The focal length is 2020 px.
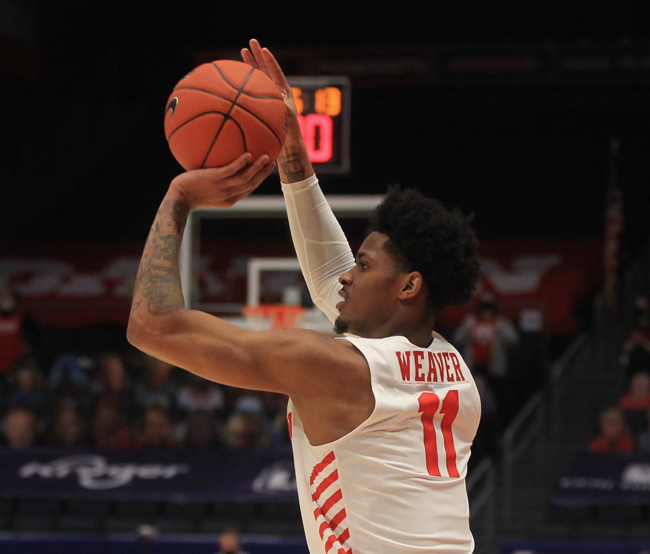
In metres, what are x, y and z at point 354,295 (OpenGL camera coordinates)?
(0.08, -0.05, -5.33)

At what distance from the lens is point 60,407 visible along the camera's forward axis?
69.7ft

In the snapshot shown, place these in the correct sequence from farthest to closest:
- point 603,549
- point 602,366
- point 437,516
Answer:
point 602,366 > point 603,549 > point 437,516

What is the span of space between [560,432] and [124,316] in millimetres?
7660

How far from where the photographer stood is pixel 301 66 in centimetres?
2947

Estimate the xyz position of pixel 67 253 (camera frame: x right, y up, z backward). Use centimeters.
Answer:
(-401, 37, -3148)

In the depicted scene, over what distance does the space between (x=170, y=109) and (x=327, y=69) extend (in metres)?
24.0

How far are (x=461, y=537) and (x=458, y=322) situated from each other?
19.7 m

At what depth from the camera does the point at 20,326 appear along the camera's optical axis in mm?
23531

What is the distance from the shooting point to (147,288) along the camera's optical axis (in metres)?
4.73

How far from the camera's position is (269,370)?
4.70 meters

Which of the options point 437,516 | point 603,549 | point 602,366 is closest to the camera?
point 437,516

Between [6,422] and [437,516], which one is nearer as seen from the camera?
[437,516]

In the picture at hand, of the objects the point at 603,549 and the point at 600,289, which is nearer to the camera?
the point at 603,549

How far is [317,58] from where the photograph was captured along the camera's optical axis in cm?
2944

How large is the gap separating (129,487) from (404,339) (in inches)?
571

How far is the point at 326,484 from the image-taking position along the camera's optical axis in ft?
16.3

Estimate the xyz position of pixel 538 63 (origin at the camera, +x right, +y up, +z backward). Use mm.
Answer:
(3034, 3031, -28781)

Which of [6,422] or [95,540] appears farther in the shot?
[6,422]

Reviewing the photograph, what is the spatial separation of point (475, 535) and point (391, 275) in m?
13.5

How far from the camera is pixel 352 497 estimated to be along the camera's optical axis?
492cm

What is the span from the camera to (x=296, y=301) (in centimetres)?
1847

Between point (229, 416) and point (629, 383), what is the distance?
4158mm
